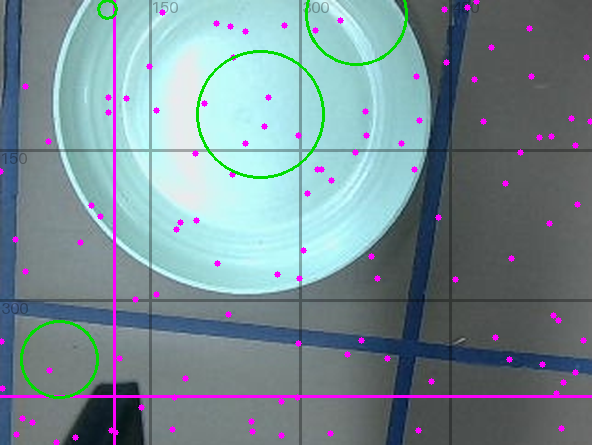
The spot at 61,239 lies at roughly 49.9 centimeters from the camera.
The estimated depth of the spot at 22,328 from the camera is 51.7 centimeters.
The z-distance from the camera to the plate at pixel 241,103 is 46.4 centimeters.
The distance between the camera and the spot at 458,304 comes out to 50.2 centimeters.
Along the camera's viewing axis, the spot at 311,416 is 52.7 centimeters out.
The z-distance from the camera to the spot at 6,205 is 49.4 centimeters.
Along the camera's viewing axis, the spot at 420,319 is 50.5 centimeters out.
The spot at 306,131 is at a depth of 46.7 centimeters.
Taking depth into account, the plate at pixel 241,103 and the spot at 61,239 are 13.2 centimeters apart.
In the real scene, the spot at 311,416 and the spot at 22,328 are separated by 17.9 centimeters, point to point.
